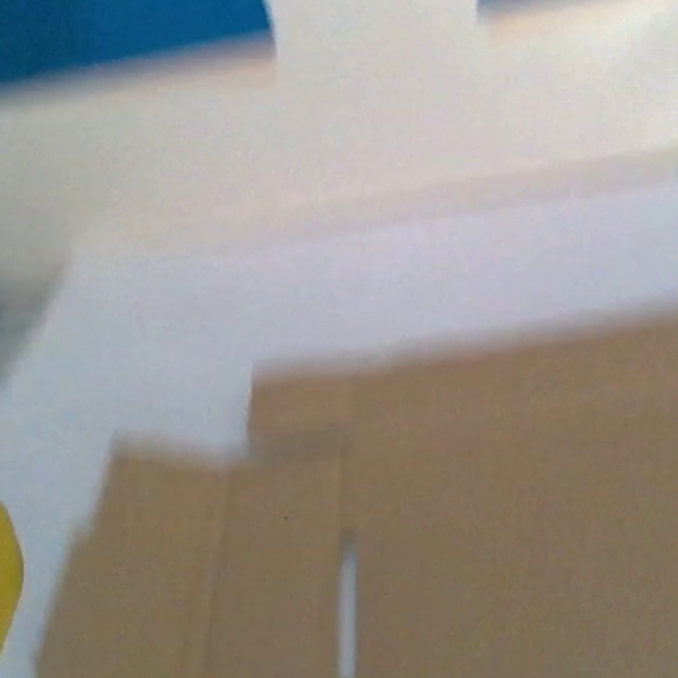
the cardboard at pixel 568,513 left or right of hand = right
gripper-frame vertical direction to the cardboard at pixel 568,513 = down
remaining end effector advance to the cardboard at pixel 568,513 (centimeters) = 17
